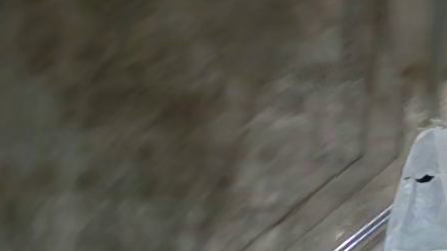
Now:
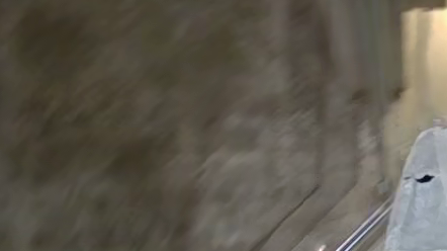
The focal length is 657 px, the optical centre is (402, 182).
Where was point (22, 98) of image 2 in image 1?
[80, 42]
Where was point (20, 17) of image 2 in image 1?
out of view
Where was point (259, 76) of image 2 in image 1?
[312, 43]
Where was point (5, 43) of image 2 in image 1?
out of view
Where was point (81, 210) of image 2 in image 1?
[127, 155]
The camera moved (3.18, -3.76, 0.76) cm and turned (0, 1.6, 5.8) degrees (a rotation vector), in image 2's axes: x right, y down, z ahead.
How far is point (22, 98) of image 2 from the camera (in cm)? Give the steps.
Match in image 1: (80, 42)
Lens distortion: small
With the camera's turn undone = (80, 42) rotated by (0, -1.6, -5.8) degrees = (44, 75)
Parallax in y = 75 - 98 = -23 px
Pixels from centre = 75 - 182 = -107 px
Depth = (focal length * move down - pixels from centre * move ahead) / parallax = (657 * (-3.76) - (-107) * 0.76) / (-23) = (-2470.32 - (-81.32)) / (-23) = -2389 / (-23) = 103.9 cm
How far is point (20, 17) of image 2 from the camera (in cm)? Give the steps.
Match in image 1: out of view, so can't triangulate
Depth by eye ~ 105.8 cm
